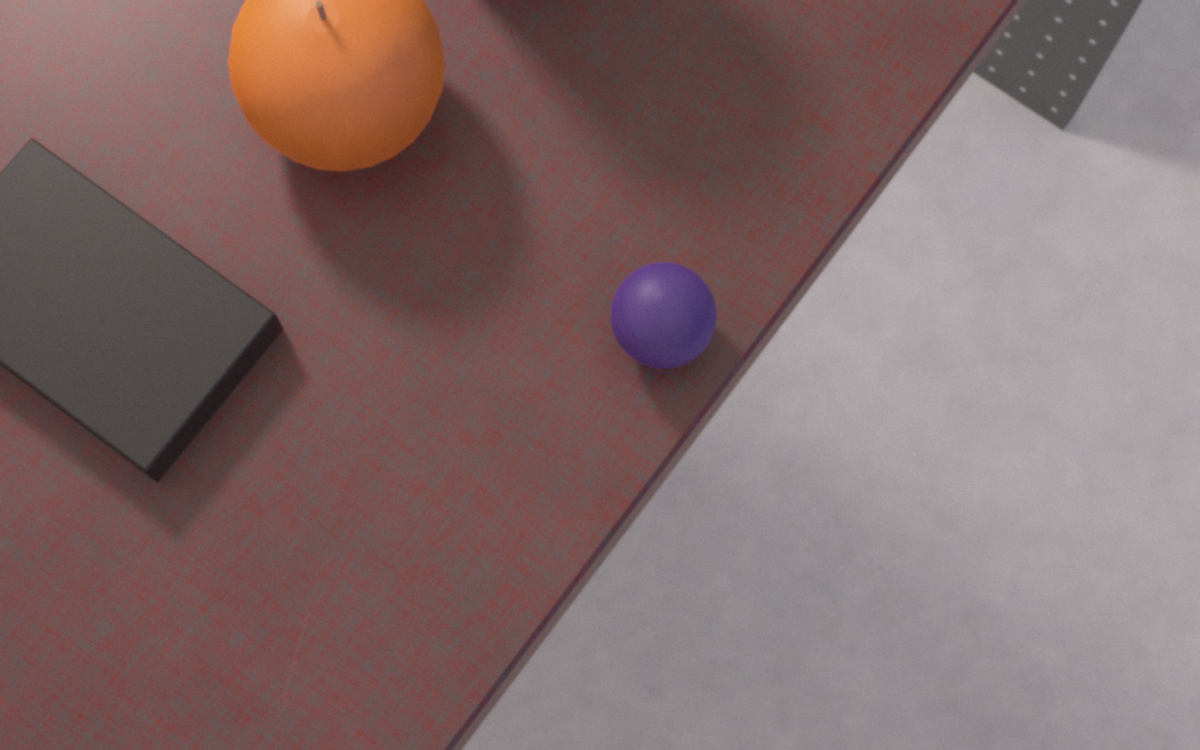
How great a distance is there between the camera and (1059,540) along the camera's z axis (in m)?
1.466

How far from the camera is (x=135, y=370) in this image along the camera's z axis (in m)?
0.683

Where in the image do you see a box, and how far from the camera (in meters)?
(116,314), 0.689 meters

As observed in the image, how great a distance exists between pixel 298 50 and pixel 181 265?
97 millimetres

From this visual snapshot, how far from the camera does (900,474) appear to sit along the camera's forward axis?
1.481m

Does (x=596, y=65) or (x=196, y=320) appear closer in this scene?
(x=196, y=320)

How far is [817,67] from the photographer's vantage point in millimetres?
740

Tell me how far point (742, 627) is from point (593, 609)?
0.386 feet

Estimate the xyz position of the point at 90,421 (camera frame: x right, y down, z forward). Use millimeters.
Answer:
(-188, 17, 678)

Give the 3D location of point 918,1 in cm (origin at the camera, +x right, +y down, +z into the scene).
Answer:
(13.0, -15.2, 74.8)

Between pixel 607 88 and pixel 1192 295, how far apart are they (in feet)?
3.043

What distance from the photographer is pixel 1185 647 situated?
1442mm

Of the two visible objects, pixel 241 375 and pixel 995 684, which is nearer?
pixel 241 375

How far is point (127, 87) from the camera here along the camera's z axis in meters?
0.738

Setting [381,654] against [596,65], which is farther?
[596,65]

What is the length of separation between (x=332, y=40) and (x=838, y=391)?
0.898 m

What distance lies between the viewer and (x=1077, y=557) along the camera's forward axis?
1462 millimetres

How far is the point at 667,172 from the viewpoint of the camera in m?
0.727
